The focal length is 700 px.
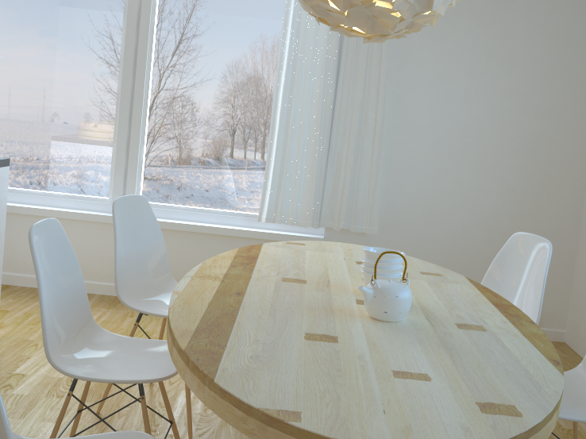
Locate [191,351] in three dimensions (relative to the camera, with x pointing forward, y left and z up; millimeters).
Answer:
(1725, 244, -317)

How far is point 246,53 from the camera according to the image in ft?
15.2

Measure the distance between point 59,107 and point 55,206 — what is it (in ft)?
2.18

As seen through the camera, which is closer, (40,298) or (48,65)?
(40,298)

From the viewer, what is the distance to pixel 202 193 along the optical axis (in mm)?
4774

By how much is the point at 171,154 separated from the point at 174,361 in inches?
121

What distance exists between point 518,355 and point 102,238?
338cm

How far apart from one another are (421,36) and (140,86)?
188cm

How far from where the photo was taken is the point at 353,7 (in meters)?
2.08

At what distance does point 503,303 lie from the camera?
2.54 metres

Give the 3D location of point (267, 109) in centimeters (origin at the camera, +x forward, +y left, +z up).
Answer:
(469, 17, 73)

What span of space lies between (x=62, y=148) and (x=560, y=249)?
3.42m

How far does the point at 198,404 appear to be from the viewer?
319 centimetres

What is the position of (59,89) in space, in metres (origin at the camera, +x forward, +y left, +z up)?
(4.69, 1.55, 0.87)

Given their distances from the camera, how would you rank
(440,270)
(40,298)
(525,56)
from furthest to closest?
1. (525,56)
2. (440,270)
3. (40,298)

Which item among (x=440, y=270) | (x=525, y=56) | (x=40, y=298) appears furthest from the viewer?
(x=525, y=56)

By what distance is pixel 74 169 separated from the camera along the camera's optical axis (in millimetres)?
4770

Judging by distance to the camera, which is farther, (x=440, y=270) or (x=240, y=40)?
(x=240, y=40)

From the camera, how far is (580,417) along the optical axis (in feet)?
7.36

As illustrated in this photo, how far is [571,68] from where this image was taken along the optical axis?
451 centimetres

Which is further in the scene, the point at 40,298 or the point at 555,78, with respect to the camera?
the point at 555,78

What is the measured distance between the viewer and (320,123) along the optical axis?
4477mm

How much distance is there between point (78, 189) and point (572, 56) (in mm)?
3400
